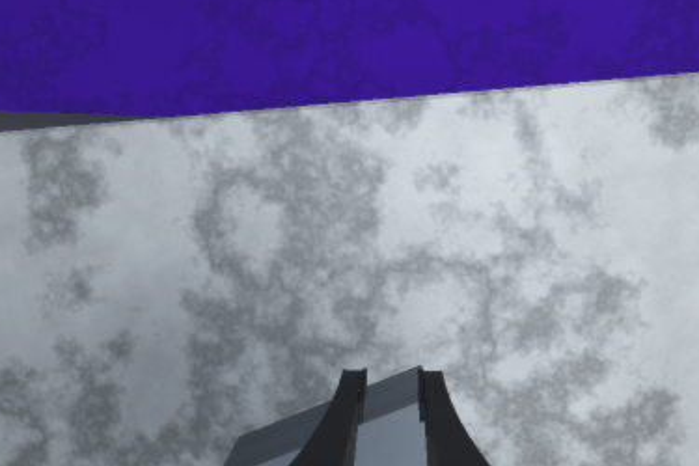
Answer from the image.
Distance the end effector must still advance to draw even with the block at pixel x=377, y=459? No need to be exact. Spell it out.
Seventy-one millimetres.

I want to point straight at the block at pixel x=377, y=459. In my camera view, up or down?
Down.

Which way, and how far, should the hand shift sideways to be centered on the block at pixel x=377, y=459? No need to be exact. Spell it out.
Seven millimetres left.

